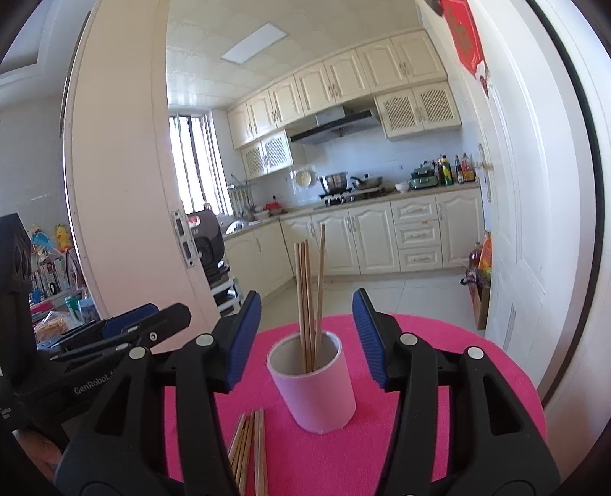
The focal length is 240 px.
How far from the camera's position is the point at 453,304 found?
1396mm

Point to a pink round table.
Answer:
(509,380)

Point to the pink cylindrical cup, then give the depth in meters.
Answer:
(315,389), 0.187 meters

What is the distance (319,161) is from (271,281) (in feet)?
4.805

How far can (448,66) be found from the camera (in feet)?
4.048

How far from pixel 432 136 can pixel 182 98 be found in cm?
265.8

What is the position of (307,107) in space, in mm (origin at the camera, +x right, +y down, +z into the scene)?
(6, -1340, 2194)

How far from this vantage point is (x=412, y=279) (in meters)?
1.984

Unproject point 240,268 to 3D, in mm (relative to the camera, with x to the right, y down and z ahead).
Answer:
(-587, 294, 2035)

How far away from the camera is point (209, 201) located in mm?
2633

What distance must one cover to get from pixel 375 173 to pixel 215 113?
6.941 feet

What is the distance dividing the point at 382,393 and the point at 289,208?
9.407ft

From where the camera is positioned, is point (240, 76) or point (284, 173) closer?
point (240, 76)

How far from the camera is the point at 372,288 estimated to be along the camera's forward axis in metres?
2.075

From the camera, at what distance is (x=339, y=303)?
1.971 meters

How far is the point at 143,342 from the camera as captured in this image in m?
0.093

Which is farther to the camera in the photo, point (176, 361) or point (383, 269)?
point (383, 269)

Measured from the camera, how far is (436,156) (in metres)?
1.978

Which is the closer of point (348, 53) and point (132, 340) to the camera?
point (132, 340)
